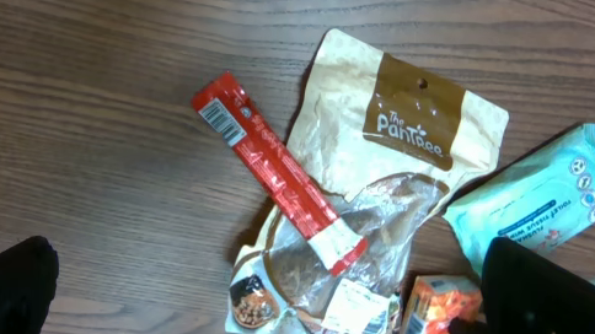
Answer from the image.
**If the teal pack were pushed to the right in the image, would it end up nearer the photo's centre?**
no

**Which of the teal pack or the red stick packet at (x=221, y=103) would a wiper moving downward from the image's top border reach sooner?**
the red stick packet

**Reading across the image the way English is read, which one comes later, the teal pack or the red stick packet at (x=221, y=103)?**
the teal pack

